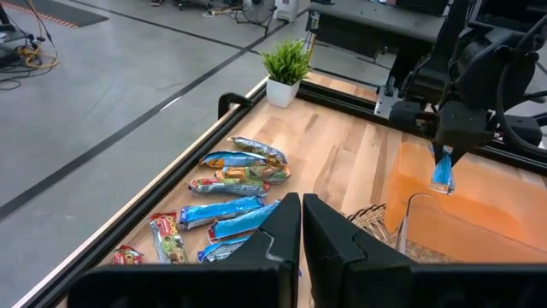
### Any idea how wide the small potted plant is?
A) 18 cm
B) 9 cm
B)

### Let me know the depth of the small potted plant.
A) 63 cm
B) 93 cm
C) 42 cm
A)

